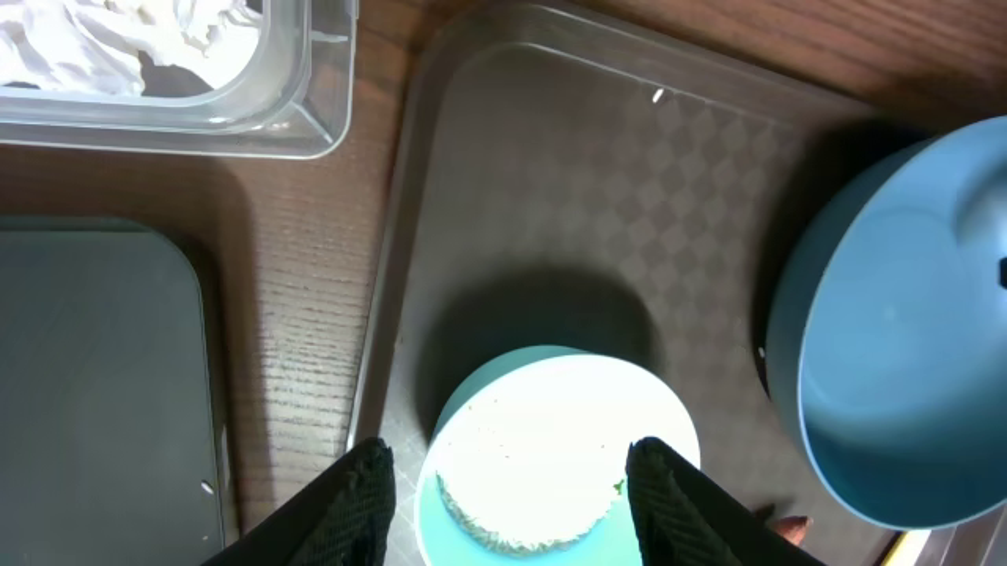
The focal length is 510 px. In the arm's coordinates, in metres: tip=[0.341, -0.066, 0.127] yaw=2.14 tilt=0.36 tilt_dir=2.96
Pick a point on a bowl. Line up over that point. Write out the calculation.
Bowl: pixel (886, 337)
Spot straight below the gripper: (427, 303)
Gap right in the image ≈ 0.257 m
Gap up in the image ≈ -0.031 m
Image right, in the arm's axes = (cos(yaw), sin(yaw)) = (cos(2.14), sin(2.14)) = (-0.539, 0.842)
Image up, in the arm's axes = (-sin(yaw), cos(yaw)) = (-0.842, -0.539)
Move = gap right × image right + gap up × image up = 0.257 × (-0.539, 0.842) + (-0.031) × (-0.842, -0.539) = (-0.112, 0.233) m
Target = tip + move = (0.341, -0.066) + (-0.112, 0.233) = (0.229, 0.167) m
Distance to move = √((-0.112)² + 0.233²) = 0.259 m
Lined up to begin with (within 0.02 m)? 0.259 ≥ 0.02, so no
